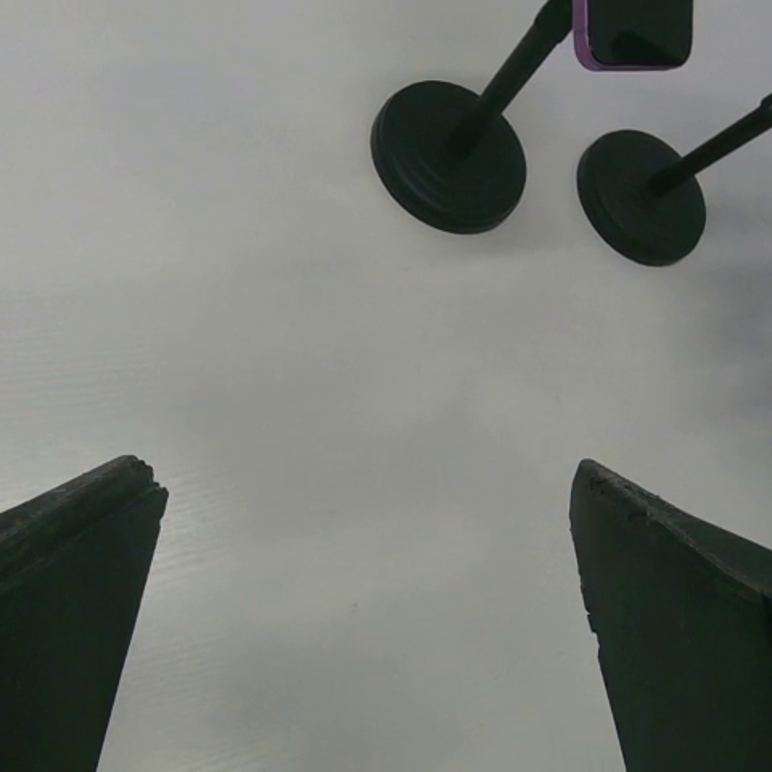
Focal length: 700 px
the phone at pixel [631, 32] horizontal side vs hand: right
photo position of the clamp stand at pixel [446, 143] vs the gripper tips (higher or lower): higher
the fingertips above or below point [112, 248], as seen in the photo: below
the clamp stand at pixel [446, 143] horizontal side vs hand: right
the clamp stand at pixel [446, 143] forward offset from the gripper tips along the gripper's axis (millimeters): 337
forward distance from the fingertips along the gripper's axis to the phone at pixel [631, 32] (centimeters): 23.0
